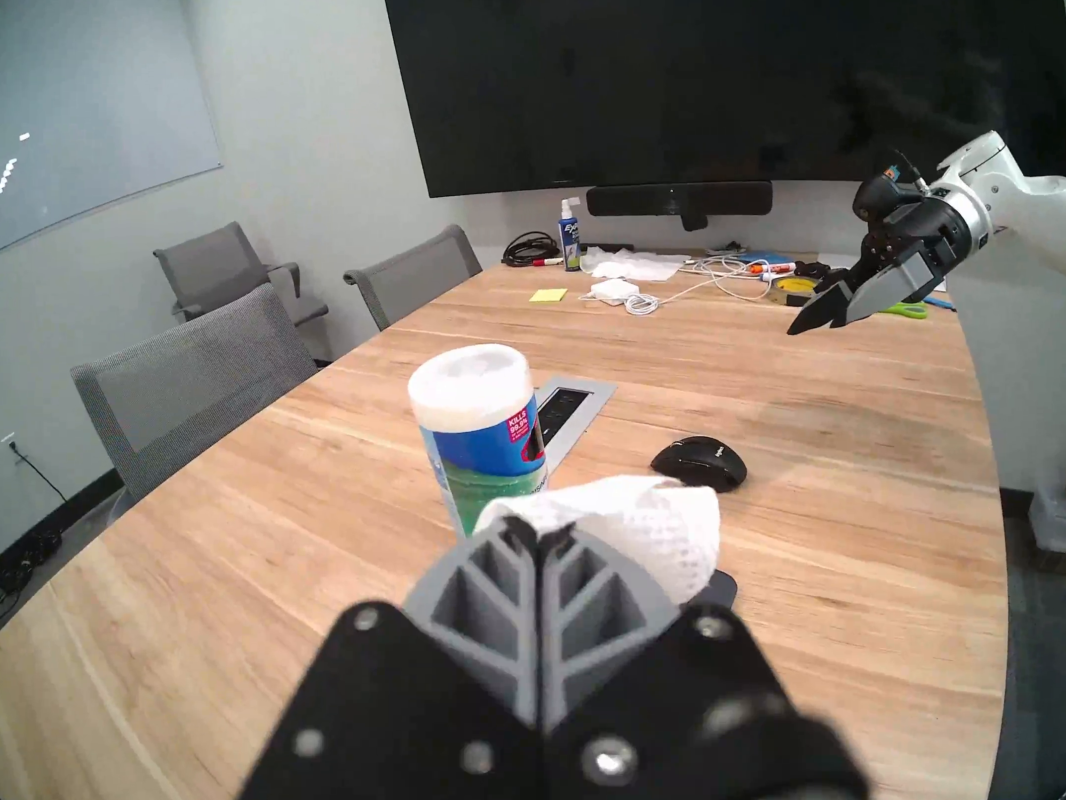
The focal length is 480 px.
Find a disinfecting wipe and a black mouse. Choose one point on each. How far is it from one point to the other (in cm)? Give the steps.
Disinfecting wipe: at (470, 395), depth ~ 38.1 cm
Black mouse: at (700, 460), depth ~ 53.5 cm
Offset in the image plane ~ 24.6 cm
Depth offset = 53.5 - 38.1 = 15.4 cm
Distance = sqrt(offset in the image plane**2 + depth offset**2) = sqrt(24.6**2 + 15.4**2) = 29.0 cm
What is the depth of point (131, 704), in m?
0.383
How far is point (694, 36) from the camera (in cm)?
96.4
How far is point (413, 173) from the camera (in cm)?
169.6
